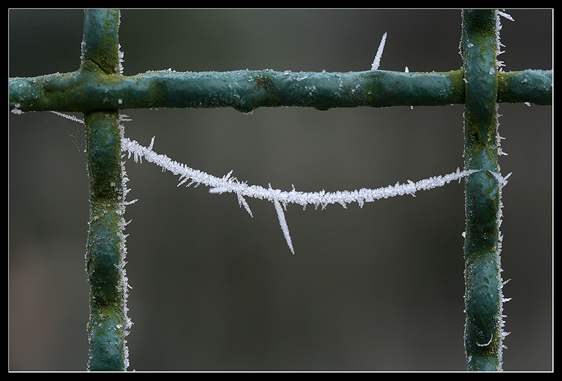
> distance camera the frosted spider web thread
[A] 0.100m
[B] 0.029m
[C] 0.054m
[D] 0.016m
A
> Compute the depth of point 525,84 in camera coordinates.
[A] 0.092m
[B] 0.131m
A
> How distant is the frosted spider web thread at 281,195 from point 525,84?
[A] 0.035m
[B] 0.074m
A
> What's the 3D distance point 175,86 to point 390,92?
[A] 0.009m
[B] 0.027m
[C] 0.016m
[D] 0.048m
B
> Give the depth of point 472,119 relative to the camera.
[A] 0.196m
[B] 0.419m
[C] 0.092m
C
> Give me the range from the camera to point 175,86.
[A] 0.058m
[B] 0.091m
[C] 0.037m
B
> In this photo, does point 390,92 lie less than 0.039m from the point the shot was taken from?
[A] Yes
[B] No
B
